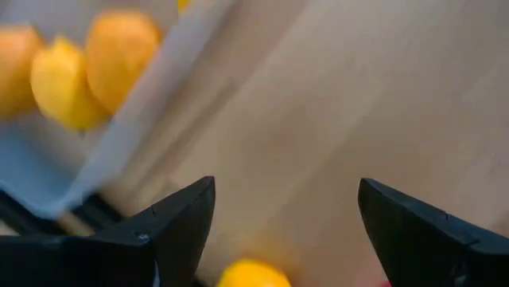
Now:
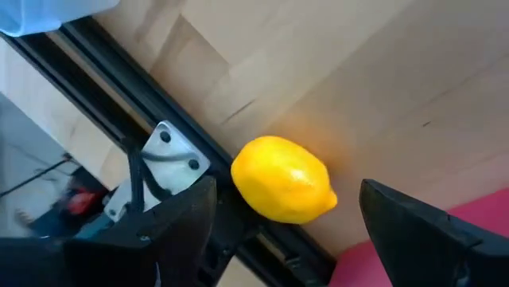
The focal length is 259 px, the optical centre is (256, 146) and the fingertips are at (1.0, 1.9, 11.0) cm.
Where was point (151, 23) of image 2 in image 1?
[140, 188]
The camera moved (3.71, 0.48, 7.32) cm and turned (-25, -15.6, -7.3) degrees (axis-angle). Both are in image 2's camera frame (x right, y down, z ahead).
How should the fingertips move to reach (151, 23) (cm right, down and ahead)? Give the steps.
Same point in image 1: (140, 188)
Lens distortion: small
With the camera's turn undone = (140, 188) rotated by (25, 15.6, 7.3) degrees = (218, 63)
Shift in x = 218 - 151 = 67 px
Pixels from centre = 218 - 256 = -38 px
Depth = (focal length * move right - pixels from centre * move ahead) / shift = (259 * 3.71 - (-38) * 7.32) / 67 = (960.89 - (-278.16)) / 67 = 1239.05 / 67 = 18.5 cm
Right of the camera: about -7.6 cm
Down from the camera: about -8.9 cm
Offset = (right, down, depth) - fingertips = (-7.6, -8.9, 18.5) - (1.0, 1.9, 11.0) = (-8.6, -10.8, 7.5) cm
Between the fingers? no
